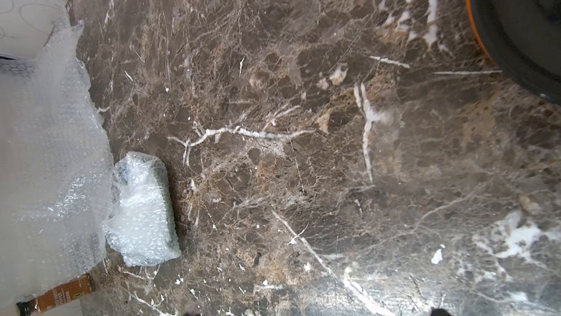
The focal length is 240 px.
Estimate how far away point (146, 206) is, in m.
0.311
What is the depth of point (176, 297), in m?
0.358
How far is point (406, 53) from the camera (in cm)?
16.3
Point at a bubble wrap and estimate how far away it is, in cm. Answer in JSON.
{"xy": [138, 226], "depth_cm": 31.0}
